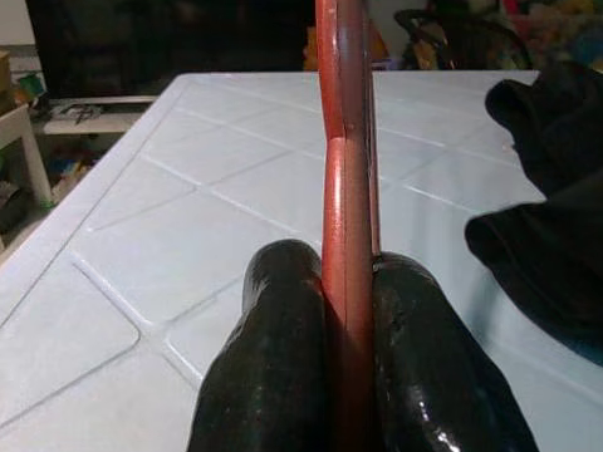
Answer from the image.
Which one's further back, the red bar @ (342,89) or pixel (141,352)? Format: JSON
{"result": "pixel (141,352)"}
